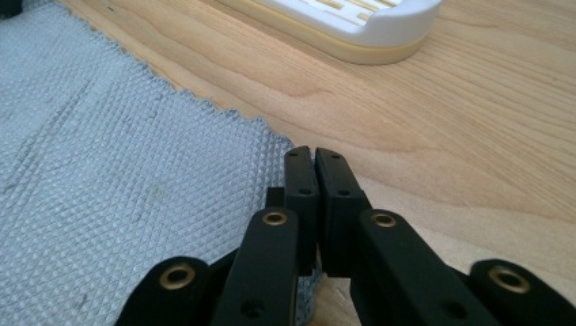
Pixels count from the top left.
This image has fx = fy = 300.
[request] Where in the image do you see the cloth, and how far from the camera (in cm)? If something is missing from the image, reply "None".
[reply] <116, 169>, 11.9 centimeters
